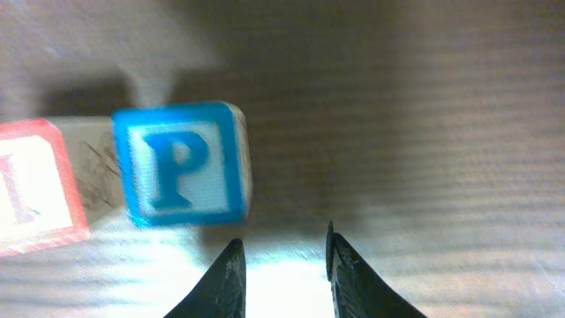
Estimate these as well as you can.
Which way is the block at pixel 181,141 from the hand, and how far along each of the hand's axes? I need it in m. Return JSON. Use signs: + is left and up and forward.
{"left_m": 0.024, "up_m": 0.045, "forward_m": -0.006}
